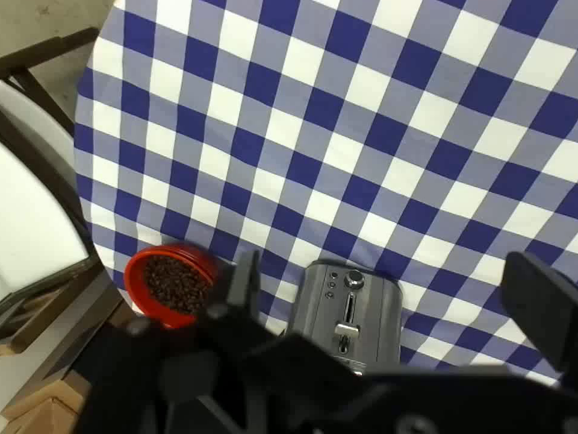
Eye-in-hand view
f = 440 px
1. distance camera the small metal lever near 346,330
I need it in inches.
20.5
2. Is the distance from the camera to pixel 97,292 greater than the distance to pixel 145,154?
Yes.
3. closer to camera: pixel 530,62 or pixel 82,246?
pixel 530,62
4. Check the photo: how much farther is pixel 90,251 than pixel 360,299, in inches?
17.6
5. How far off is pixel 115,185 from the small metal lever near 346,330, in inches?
16.3
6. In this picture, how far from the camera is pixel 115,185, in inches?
26.9
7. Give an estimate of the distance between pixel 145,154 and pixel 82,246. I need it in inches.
19.4
